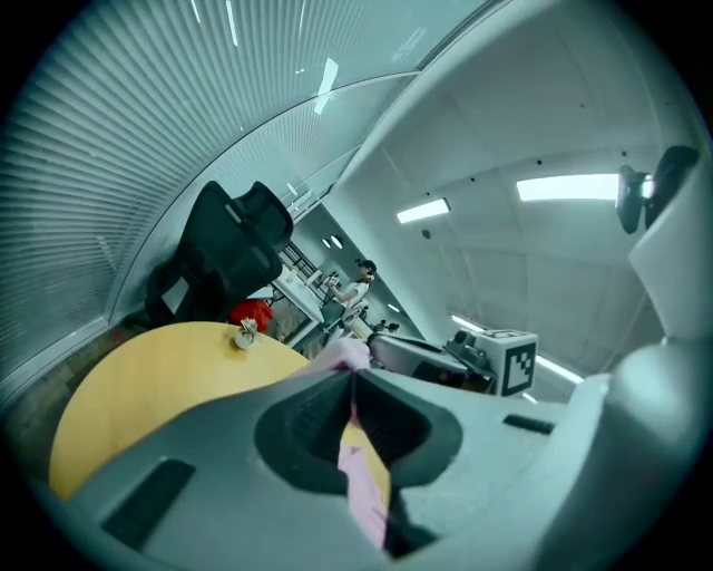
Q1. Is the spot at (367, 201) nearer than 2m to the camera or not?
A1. no

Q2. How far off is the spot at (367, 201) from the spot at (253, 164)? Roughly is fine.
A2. 3.6m

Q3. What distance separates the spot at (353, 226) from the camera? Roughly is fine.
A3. 3.9m

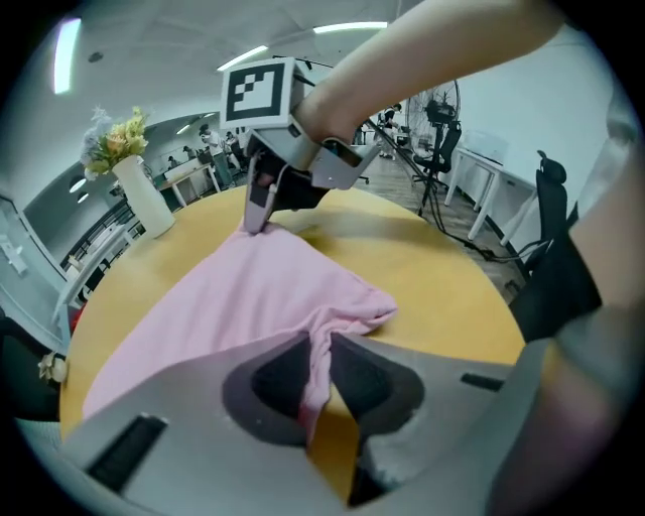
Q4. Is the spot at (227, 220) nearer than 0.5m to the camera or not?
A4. yes

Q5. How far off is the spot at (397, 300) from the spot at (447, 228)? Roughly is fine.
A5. 1.8m

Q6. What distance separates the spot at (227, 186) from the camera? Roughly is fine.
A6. 2.9m

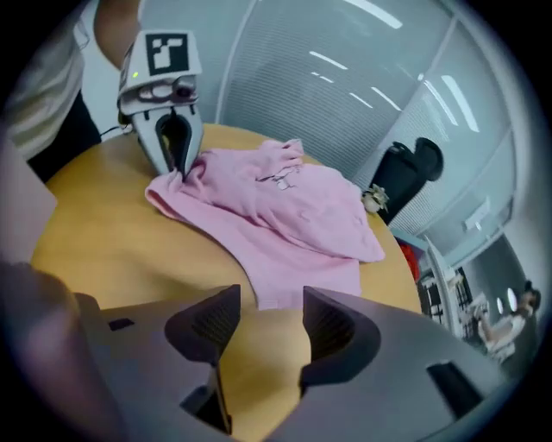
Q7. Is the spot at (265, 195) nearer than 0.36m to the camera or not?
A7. yes

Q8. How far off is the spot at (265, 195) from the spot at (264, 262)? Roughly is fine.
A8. 0.1m

